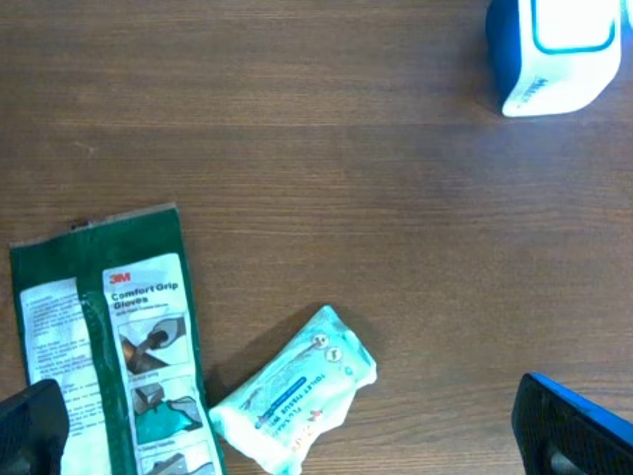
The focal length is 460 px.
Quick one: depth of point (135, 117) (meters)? 0.402 m.
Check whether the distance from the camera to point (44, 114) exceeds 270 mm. Yep.
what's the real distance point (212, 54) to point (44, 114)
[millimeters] 162 mm.
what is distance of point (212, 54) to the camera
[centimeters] 42.8 cm.
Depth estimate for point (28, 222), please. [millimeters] 366 mm.
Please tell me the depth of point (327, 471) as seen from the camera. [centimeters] 34.1 cm.
